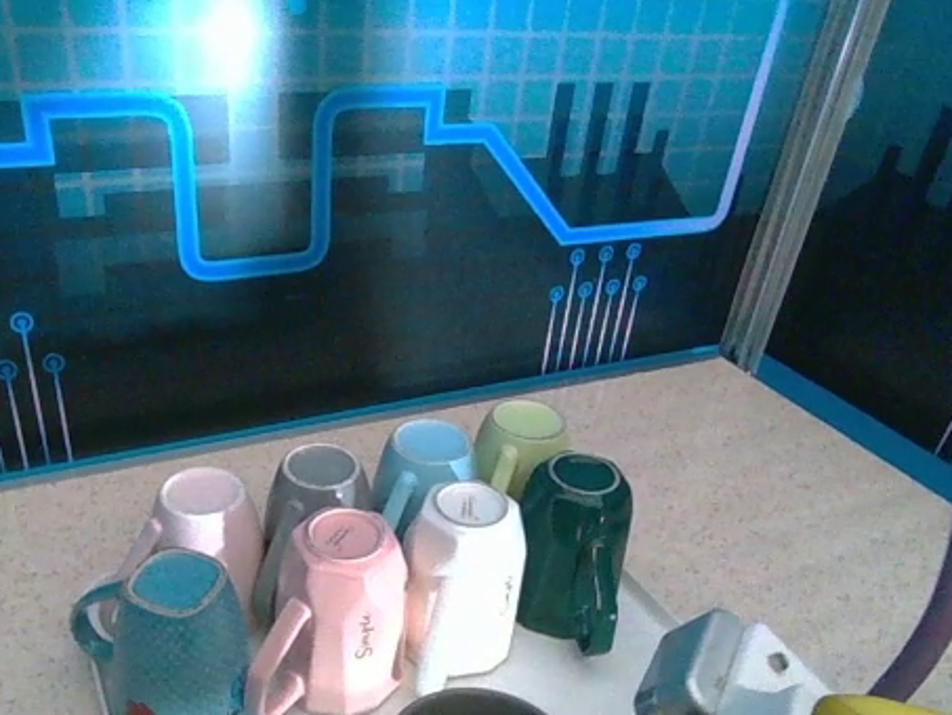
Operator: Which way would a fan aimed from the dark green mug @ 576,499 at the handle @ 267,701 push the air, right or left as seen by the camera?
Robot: left
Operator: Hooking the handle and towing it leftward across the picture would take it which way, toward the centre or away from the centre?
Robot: away from the centre
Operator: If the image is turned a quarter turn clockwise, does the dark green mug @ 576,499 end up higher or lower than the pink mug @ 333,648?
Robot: lower
